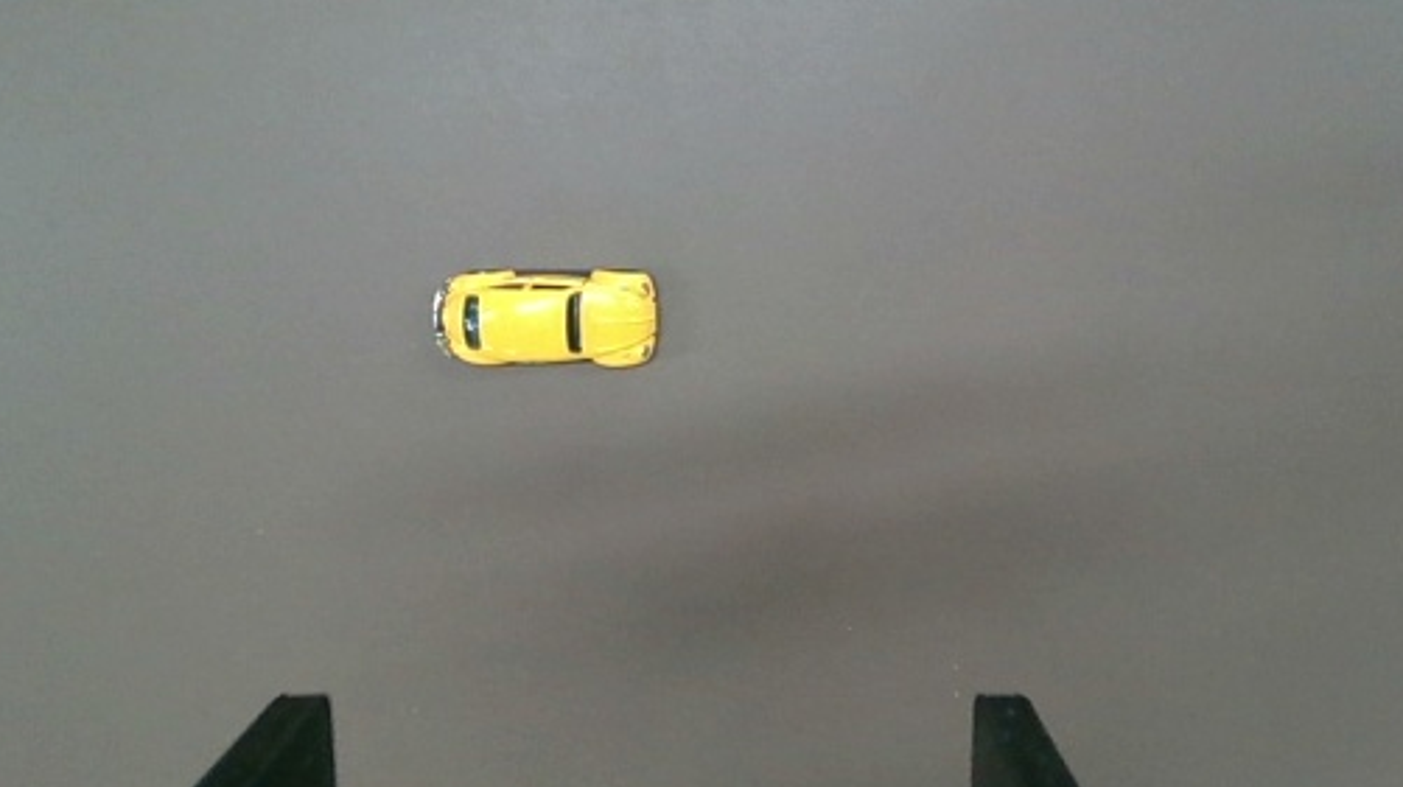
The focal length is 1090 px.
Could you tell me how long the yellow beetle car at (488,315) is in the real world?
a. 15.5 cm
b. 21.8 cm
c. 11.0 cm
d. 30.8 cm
c.
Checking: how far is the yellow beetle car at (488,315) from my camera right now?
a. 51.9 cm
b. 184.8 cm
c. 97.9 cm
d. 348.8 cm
a.
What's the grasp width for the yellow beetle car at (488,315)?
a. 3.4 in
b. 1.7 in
b.
